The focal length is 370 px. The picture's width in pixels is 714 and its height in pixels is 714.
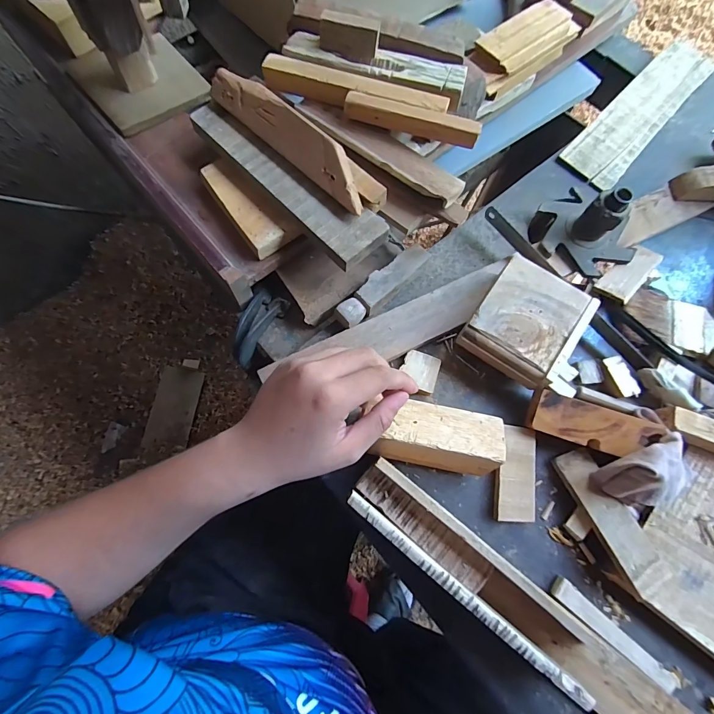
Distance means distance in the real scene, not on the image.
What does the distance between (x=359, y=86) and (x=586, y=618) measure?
50.8 cm

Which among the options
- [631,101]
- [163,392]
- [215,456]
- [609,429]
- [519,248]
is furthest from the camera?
[163,392]

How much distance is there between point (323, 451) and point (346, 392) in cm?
4.6

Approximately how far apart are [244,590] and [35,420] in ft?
2.683

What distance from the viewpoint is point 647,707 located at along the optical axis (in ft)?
0.955

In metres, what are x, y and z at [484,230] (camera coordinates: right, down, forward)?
(0.149, -0.147, 0.428)

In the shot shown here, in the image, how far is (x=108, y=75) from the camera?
438 mm

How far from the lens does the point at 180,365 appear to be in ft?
3.231

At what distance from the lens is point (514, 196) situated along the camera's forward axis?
44.7cm

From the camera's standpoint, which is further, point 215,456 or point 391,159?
point 391,159

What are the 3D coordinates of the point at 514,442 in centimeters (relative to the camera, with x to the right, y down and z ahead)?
(14.9, 8.1, 34.8)

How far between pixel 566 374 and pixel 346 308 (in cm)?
23.2

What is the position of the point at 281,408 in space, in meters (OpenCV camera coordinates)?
(-0.053, 0.036, 0.258)

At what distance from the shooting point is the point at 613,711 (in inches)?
11.52

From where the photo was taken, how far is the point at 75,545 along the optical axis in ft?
0.867

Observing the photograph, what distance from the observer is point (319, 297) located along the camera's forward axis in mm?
378

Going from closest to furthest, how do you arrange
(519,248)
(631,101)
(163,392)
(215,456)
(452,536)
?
(215,456)
(452,536)
(519,248)
(631,101)
(163,392)

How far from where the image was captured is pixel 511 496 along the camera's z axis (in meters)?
0.333

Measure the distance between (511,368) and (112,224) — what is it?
3.601 feet

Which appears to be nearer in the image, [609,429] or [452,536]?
[452,536]

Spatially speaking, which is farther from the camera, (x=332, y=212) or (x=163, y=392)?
(x=163, y=392)

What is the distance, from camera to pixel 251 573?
41.9 cm

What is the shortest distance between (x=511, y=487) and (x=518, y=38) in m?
0.482
